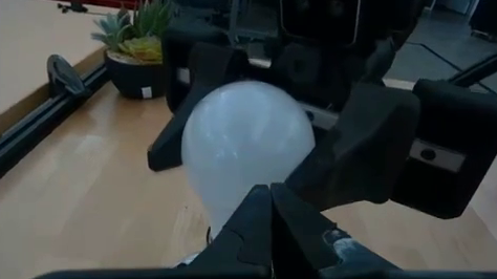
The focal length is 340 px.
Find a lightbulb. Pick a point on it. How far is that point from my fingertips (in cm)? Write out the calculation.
Where the fingertips would meet: at (270, 201), depth ≈ 11.0 cm
Lightbulb: at (249, 140), depth ≈ 13.4 cm
Ahead = object depth − fingertip depth = 13.4 − 11.0 = 2.4 cm
Right of the fingertips ≈ -0.6 cm
Down from the fingertips ≈ -2.0 cm
Straight-line distance = √(ahead² + right² + down²) = √(2.4² + (-0.6)² + (-2.0)²) = 3.2 cm
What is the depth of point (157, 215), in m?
0.29
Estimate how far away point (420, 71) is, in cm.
301.7
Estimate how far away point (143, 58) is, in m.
0.45
